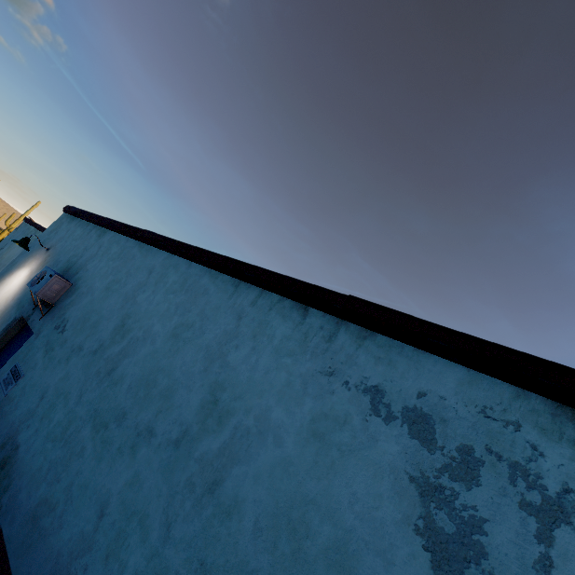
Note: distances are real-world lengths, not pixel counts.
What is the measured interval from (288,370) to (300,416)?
1.61 feet

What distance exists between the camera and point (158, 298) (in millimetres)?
4906

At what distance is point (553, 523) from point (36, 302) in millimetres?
8804

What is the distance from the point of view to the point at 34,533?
338 cm

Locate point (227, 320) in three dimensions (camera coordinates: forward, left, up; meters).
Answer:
(4.00, 0.80, -0.44)

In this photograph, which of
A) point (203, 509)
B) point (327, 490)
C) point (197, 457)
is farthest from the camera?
point (197, 457)

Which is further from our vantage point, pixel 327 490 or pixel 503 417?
pixel 327 490

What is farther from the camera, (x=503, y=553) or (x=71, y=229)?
(x=71, y=229)

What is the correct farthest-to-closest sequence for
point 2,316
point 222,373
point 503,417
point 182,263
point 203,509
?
point 2,316 → point 182,263 → point 222,373 → point 203,509 → point 503,417

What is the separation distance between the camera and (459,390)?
2463 millimetres

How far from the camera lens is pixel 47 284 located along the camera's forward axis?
6.05 m

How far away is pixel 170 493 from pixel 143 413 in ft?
3.44

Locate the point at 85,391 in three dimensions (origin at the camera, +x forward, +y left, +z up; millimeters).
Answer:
(4358, 2928, -1520)

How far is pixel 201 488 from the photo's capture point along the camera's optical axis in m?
2.89

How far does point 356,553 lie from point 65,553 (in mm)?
3025

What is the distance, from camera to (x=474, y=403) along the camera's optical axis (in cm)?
237

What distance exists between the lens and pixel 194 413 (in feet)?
11.1

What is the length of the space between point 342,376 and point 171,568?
222cm

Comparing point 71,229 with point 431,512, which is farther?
point 71,229

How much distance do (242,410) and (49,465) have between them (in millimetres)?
2818

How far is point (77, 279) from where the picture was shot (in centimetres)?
653

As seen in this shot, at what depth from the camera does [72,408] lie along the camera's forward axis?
4.28 meters

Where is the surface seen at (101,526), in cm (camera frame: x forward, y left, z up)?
(310, 191, -245)
